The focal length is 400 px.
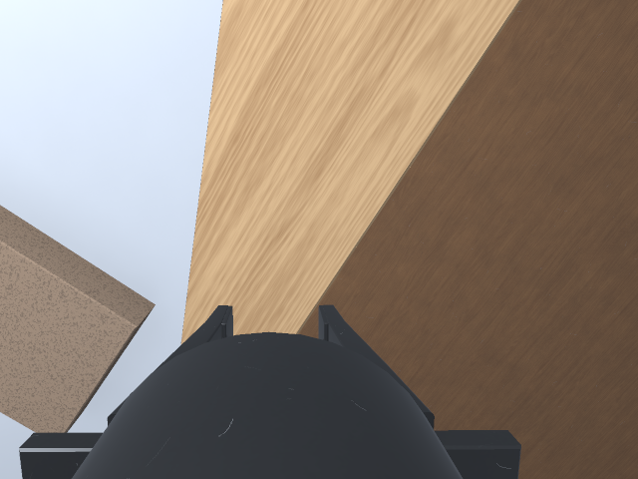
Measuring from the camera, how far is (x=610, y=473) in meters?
1.453

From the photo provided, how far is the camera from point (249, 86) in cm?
22.6

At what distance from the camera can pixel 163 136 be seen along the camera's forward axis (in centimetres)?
22.8

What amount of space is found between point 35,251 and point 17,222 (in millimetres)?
29

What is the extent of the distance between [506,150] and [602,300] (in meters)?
0.558

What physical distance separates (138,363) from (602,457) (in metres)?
1.705

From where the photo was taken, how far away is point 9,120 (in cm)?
22.0

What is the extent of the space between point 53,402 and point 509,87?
1216mm

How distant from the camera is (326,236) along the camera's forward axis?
0.250 meters

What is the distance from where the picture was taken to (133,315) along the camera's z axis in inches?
8.99

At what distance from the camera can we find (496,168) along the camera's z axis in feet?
3.837

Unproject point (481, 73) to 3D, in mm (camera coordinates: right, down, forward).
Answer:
(423, -438, 1104)

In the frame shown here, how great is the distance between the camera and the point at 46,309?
0.709ft

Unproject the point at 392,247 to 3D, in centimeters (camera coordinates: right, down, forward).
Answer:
(21.0, 2.5, 120.9)

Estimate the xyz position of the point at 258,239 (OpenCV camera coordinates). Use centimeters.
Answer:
(-3.9, 0.0, 24.8)

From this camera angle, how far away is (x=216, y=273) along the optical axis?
0.826ft
